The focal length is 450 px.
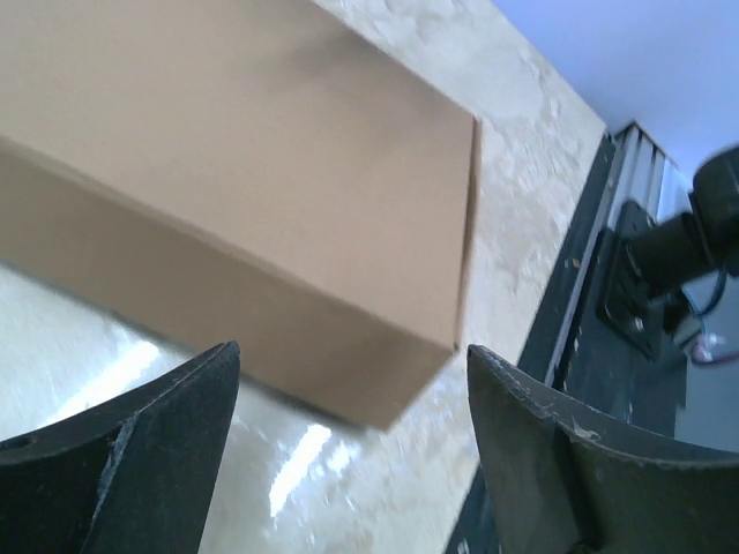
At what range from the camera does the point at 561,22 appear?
59.2 cm

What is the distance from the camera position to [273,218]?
0.582 feet

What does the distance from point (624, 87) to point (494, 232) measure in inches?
16.08

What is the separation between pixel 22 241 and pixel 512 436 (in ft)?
0.618

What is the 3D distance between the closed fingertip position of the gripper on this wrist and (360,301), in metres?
0.037

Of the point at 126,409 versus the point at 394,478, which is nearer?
the point at 126,409

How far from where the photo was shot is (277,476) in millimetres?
203

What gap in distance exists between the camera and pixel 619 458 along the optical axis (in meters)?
0.061

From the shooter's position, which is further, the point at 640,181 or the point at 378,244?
the point at 640,181

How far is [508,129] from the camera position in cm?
45.1

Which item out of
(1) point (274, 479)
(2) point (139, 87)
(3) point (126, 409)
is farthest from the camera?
(1) point (274, 479)

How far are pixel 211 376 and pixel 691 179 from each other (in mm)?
740

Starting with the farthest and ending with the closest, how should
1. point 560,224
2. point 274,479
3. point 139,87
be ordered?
1. point 560,224
2. point 274,479
3. point 139,87

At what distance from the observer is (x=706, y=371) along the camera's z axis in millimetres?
429

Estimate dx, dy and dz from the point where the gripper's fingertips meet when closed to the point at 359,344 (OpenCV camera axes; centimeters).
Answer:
(0.1, 0.3, 4.3)

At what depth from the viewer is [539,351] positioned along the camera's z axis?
33.4cm

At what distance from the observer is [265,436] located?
0.682ft

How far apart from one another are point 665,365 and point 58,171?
0.456m

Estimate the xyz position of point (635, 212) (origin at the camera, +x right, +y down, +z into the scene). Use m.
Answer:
(0.284, -0.074, 0.490)

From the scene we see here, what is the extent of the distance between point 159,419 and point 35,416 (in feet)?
0.381

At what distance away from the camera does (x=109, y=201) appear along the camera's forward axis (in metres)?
0.154

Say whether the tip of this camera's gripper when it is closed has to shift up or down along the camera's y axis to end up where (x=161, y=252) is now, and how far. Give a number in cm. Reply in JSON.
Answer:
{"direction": "up", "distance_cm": 3.5}

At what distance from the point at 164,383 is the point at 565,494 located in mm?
88

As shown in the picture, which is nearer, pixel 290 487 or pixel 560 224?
pixel 290 487

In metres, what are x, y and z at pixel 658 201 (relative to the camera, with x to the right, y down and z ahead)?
(0.351, -0.099, 0.556)

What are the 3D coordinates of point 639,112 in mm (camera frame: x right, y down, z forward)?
(365, -234, 620)

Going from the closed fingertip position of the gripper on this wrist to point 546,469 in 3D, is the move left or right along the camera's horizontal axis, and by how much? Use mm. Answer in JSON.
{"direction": "right", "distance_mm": 40}
